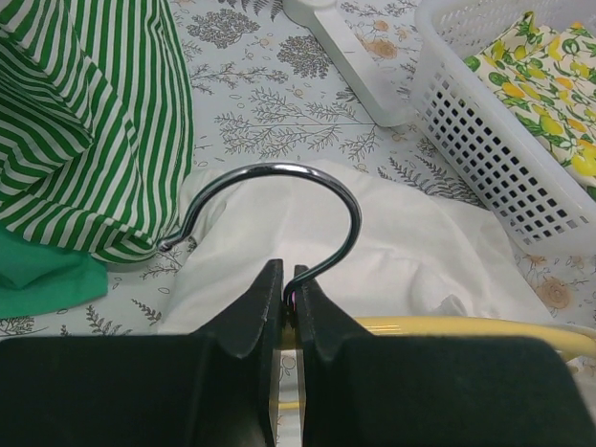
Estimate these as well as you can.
What's the camera's distance to pixel (213, 60)?
Answer: 369 mm
Tell me the distance from the camera to pixel (344, 155).
Answer: 356 mm
Work out which of pixel (403, 420) and pixel (261, 242) is closer to the camera.
Answer: pixel (403, 420)
Depth to pixel (35, 177), please.
Answer: 224 mm
Pixel (430, 367) and pixel (302, 229): which one is nearer to the camera?
Answer: pixel (430, 367)
